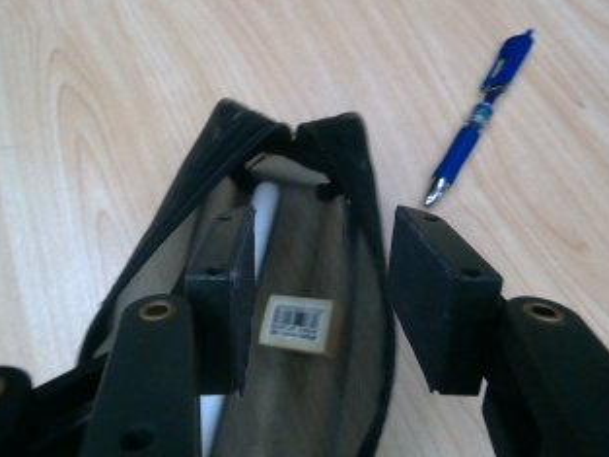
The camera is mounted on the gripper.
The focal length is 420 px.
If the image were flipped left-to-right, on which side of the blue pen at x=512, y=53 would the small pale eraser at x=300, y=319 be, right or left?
Right

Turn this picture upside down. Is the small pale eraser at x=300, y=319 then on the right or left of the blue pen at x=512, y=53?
Right

